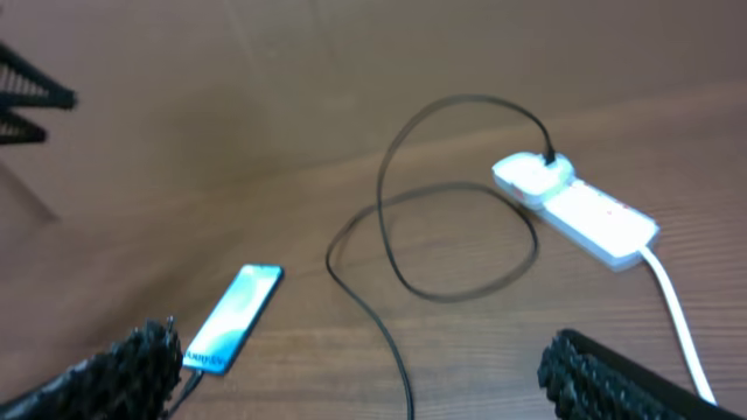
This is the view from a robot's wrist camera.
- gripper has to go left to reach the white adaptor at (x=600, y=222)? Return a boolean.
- false
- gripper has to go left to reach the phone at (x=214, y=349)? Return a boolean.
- true
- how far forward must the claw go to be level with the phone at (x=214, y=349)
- Approximately 27.2 centimetres.
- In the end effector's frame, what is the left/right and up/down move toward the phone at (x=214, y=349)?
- Left: 19.1 centimetres and down: 27.5 centimetres.
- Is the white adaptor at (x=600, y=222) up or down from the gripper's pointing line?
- Down.
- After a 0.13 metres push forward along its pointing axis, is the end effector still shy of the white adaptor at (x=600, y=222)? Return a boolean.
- true
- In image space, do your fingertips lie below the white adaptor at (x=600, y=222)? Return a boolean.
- True.
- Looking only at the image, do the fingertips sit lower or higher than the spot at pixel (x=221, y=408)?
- Higher.
